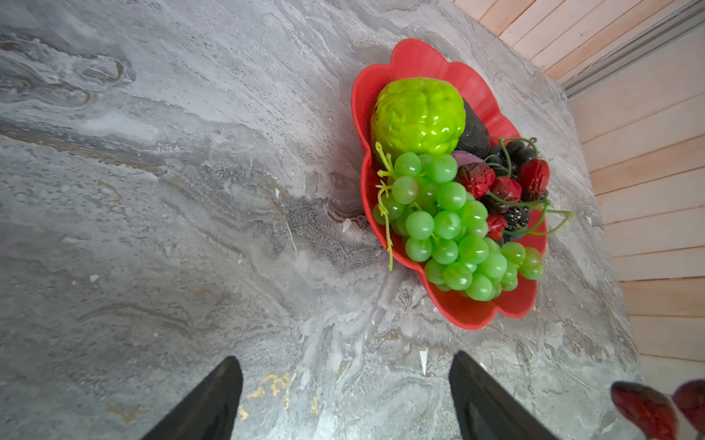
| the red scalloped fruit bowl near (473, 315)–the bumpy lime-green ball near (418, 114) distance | 5.9 inches |
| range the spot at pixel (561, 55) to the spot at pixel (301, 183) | 27.9 inches |
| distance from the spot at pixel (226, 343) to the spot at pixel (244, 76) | 7.3 inches |
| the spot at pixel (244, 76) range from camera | 7.7 inches |
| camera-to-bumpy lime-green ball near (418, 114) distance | 7.1 inches |
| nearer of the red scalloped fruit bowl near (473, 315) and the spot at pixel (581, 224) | the red scalloped fruit bowl near (473, 315) |
